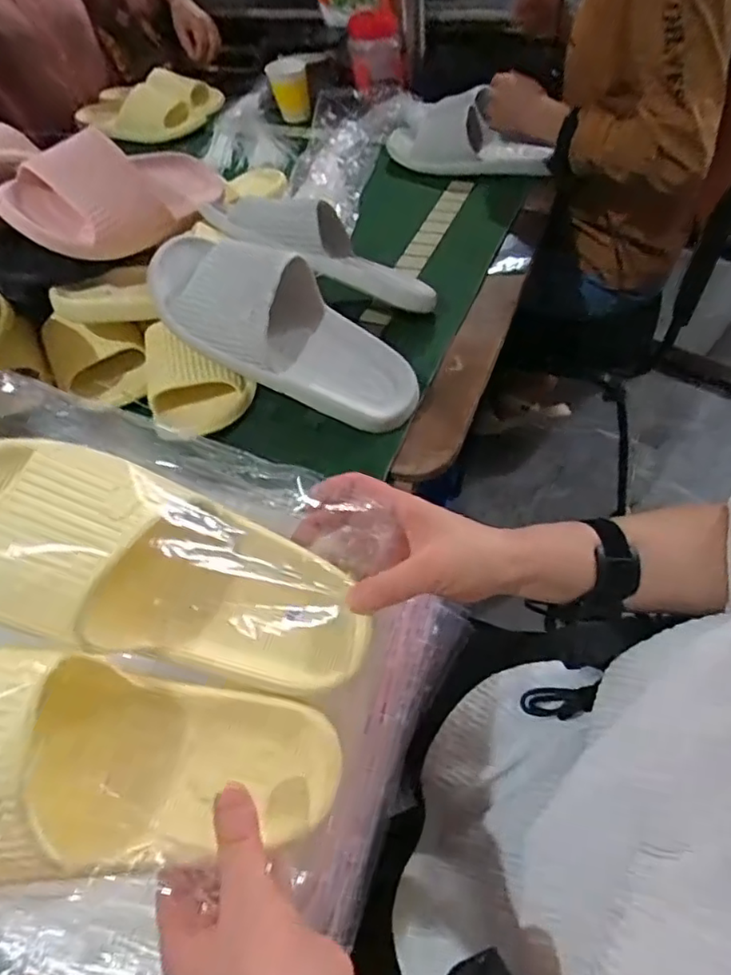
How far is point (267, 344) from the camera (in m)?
0.542
